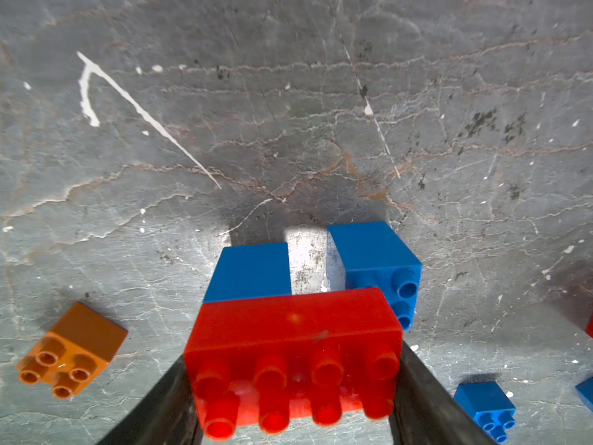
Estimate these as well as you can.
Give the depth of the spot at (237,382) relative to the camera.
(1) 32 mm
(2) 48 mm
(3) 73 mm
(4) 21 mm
3
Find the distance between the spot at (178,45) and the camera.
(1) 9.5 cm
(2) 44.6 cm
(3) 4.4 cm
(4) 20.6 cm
1
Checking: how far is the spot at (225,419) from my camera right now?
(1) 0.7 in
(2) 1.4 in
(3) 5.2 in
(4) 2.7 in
4
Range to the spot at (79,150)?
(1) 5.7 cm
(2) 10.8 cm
2
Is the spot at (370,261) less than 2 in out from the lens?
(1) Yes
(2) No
2
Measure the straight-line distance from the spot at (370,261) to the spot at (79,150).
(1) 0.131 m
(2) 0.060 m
1
